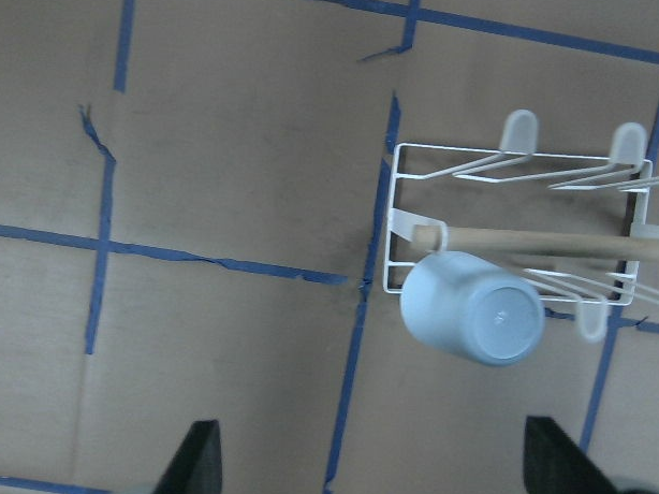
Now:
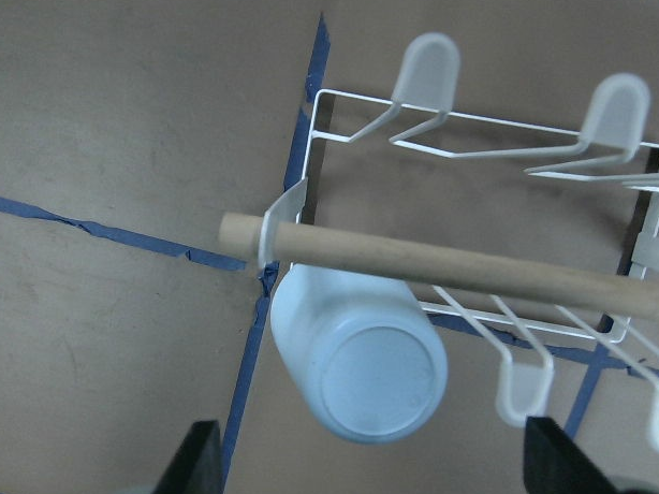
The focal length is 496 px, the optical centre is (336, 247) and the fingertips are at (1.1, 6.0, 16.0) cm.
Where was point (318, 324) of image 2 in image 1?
[461, 292]
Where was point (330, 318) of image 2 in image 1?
[469, 286]
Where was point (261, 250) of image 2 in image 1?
[443, 244]
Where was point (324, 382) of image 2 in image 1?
[473, 327]
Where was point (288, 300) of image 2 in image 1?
[419, 288]
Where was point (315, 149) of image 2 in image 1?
[397, 186]
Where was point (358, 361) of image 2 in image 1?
[491, 311]
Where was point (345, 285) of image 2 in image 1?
[467, 268]
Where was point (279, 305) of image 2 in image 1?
[411, 293]
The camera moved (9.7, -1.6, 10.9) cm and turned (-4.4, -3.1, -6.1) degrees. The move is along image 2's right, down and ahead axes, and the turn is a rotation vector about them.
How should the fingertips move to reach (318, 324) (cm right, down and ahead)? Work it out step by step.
Match in image 1: (461, 292)
Lens distortion: small
Without the rotation = (461, 292) rotated by (4.4, 3.1, 6.1) degrees = (486, 269)
Parallax in x = 486 - 318 = 168 px
Pixels from centre = 486 - 336 = 150 px
Depth = (focal length * move right - pixels from centre * move ahead) / parallax = (496 * 9.7 - 150 * 10.9) / 168 = (4811.2 - 1635) / 168 = 3176.2 / 168 = 18.9 cm
Right of the camera = (x - centre x) * depth / focal length = (318 - 336) * 18.9 / 496 = -0.7 cm
Down from the camera = (y - centre y) * depth / focal length = (324 - 247) * 18.9 / 496 = 2.9 cm
From the fingertips = (right, down, depth) - fingertips = (-0.7, 2.9, 18.9) - (1.1, 6.0, 16.0) = (-1.8, -3.1, 2.9) cm
Between the fingers? no
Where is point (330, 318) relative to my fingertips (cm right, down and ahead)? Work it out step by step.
Match in image 1: (469, 286)
Lens distortion: small
Without the rotation = (469, 286) rotated by (4.4, 3.1, 6.1) degrees = (495, 264)
Parallax in x = 495 - 330 = 165 px
Pixels from centre = 495 - 336 = 159 px
Depth = (focal length * move right - pixels from centre * move ahead) / parallax = (496 * 9.7 - 159 * 10.9) / 165 = (4811.2 - 1733.1) / 165 = 3078.1 / 165 = 18.7 cm
Right of the camera = (x - centre x) * depth / focal length = (330 - 336) * 18.7 / 496 = -0.2 cm
Down from the camera = (y - centre y) * depth / focal length = (318 - 247) * 18.7 / 496 = 2.7 cm
From the fingertips = (right, down, depth) - fingertips = (-0.2, 2.7, 18.7) - (1.1, 6.0, 16.0) = (-1.3, -3.3, 2.7) cm
Between the fingers? no
